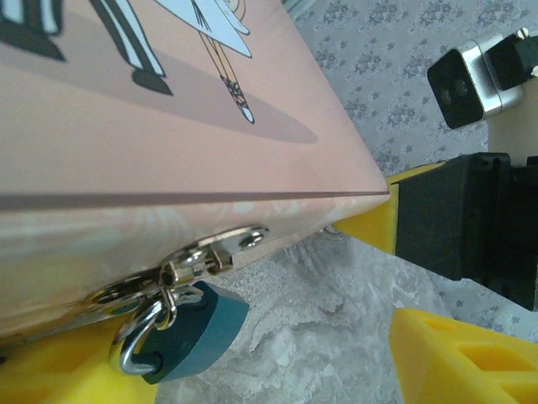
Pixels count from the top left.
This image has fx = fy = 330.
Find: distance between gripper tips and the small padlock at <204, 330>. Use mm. Approximately 20 mm.
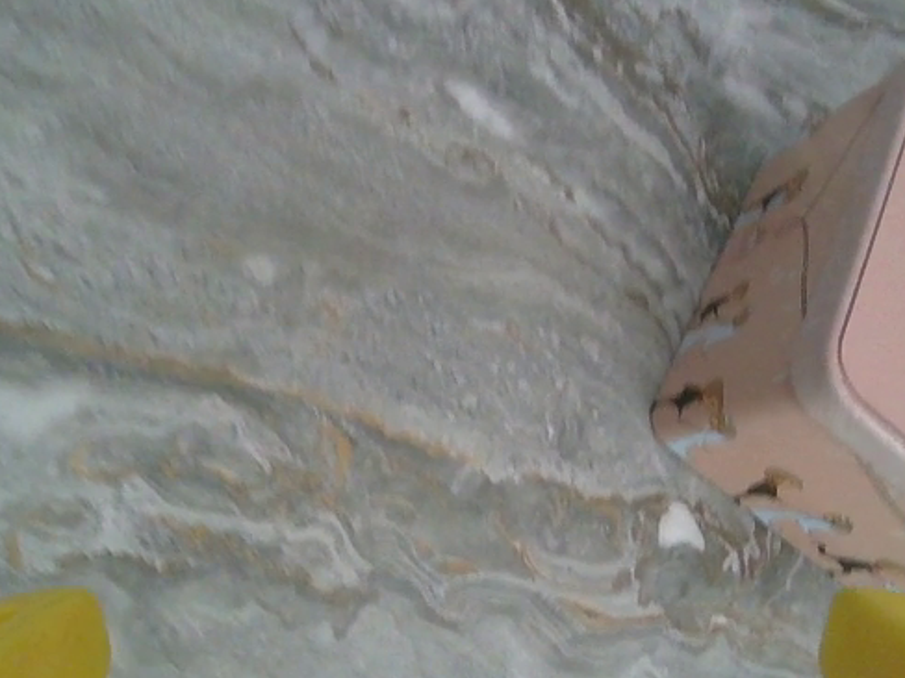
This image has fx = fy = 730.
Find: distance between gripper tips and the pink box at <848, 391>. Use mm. Approximately 160 mm.
